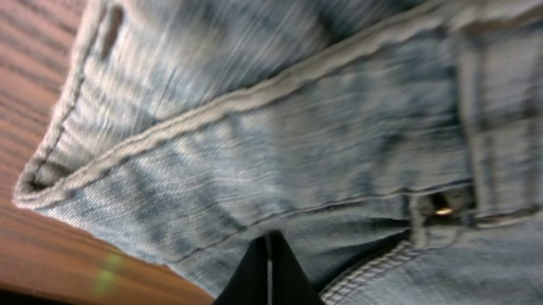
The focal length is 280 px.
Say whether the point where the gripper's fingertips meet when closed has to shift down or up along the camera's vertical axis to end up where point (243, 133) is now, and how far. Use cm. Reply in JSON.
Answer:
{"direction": "up", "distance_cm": 3.8}

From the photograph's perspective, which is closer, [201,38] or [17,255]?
[201,38]

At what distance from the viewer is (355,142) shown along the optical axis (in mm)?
63

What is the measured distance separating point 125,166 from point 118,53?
0.03 meters

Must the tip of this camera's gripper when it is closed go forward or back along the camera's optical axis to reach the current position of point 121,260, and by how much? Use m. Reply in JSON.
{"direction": "forward", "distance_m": 0.034}

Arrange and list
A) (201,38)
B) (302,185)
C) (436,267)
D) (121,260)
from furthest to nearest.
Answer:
(121,260) → (436,267) → (302,185) → (201,38)

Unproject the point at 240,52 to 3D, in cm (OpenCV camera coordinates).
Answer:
(-0.6, -1.9, 5.1)

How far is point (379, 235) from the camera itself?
3.46 inches

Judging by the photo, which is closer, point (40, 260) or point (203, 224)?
point (203, 224)

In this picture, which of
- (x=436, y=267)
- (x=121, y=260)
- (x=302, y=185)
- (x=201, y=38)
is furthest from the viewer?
(x=121, y=260)

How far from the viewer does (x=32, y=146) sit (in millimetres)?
75

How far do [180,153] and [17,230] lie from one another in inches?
4.07

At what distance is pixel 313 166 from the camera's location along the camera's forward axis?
0.220ft

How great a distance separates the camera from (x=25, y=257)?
0.14m

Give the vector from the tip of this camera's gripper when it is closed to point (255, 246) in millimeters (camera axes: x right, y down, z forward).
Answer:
(-4, -5, -13)

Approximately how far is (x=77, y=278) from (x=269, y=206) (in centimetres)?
14.3

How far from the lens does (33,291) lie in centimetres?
17.6

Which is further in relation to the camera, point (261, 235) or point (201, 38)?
point (261, 235)

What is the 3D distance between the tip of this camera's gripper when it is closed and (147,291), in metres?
0.11

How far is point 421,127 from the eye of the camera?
6.0cm

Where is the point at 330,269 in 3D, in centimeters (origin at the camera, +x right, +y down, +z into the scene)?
(2.2, 4.4, 10.3)

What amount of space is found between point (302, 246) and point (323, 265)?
1.6 centimetres

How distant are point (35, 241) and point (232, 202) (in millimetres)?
106

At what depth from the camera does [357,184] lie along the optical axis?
71 millimetres

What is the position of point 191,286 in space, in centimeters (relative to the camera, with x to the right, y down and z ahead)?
(-4.4, 7.3, 14.9)

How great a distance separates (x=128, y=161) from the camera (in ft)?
0.22

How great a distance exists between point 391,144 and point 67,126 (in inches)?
3.04
